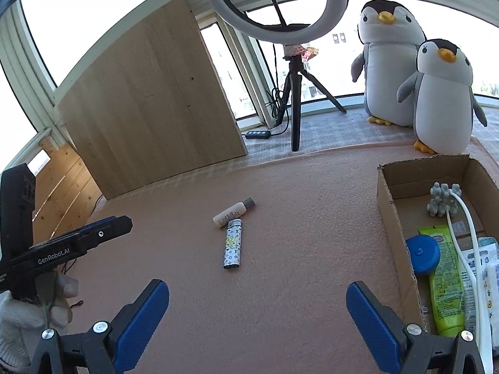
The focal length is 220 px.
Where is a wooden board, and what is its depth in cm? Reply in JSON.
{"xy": [146, 115], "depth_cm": 43.5}
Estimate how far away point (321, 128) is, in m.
0.45
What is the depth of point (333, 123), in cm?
44.8
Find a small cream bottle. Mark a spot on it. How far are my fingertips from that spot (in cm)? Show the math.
Where the fingertips would meet: pixel (258, 279), depth ≈ 12.9 cm
Small cream bottle: pixel (238, 209), depth ≈ 34.4 cm
Ahead = object depth - fingertip depth = 34.4 - 12.9 = 21.5 cm
Right of the fingertips ≈ -2.9 cm
Down from the fingertips ≈ -5.3 cm
Straight-line distance = √(ahead² + right² + down²) = √(21.5² + (-2.9)² + (-5.3)²) = 22.3 cm
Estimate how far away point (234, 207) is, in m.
0.34
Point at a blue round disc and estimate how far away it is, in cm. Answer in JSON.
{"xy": [423, 247], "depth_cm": 18.5}
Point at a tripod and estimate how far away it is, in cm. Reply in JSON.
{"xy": [293, 82], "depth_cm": 36.3}
